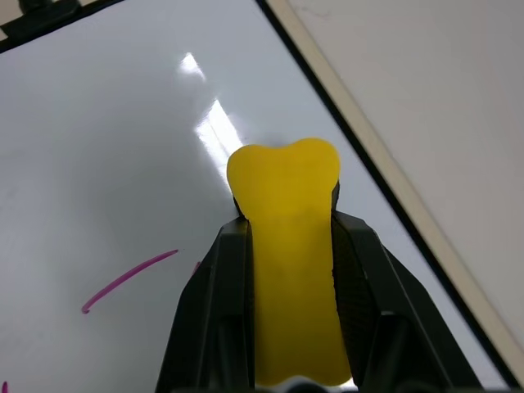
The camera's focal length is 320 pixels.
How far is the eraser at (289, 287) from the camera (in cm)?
8.7
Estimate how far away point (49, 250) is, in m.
0.120
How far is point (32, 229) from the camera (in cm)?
12.1
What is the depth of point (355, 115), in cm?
13.8
